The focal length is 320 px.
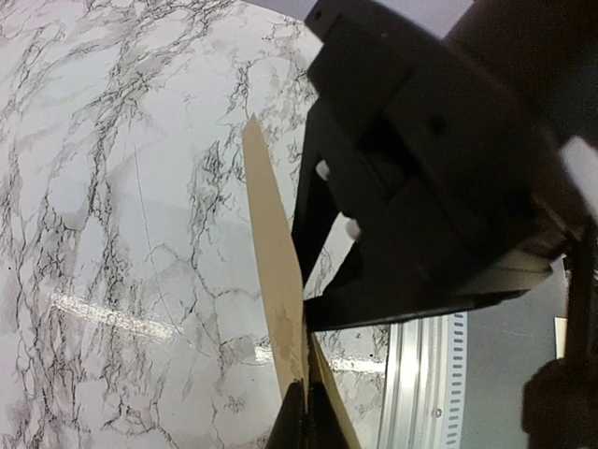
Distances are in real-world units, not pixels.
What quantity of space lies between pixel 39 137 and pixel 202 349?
26.8 cm

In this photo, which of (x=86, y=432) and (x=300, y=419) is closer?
(x=300, y=419)

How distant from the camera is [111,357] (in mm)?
207

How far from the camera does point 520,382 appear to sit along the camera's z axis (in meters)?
0.369

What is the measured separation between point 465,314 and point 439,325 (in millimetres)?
54

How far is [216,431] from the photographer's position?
0.713ft

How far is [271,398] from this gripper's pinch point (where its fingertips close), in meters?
0.179

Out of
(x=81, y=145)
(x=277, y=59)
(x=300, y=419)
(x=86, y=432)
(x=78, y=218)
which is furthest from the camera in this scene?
(x=277, y=59)

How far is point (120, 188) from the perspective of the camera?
0.255 m

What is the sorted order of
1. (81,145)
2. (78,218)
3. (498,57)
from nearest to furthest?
(498,57) → (78,218) → (81,145)

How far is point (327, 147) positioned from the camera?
0.237 feet

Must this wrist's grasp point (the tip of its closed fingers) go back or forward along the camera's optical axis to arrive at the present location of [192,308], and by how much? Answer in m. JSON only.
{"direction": "forward", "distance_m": 0.155}

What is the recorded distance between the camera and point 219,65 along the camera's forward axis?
348 millimetres

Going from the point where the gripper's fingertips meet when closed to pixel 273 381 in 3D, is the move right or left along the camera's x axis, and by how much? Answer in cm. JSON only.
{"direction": "left", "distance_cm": 2.8}

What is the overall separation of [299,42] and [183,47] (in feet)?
0.577

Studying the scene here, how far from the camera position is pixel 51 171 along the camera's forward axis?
232 mm

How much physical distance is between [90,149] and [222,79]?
17.5 cm

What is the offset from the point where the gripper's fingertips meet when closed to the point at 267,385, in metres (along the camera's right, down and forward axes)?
(-0.033, 0.079, 0.155)

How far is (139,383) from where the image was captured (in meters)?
0.209

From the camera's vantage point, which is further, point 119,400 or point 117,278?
point 117,278

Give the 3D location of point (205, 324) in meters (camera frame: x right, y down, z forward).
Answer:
(-0.083, 0.077, 0.247)

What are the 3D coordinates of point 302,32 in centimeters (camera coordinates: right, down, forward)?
(-0.4, -31.5, 43.5)

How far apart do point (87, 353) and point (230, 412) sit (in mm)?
128

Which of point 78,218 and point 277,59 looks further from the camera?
point 277,59

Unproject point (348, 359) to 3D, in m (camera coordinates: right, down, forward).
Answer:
(0.041, 0.122, 0.283)

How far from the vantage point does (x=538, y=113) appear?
1.77 inches

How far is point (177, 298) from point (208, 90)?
0.234m
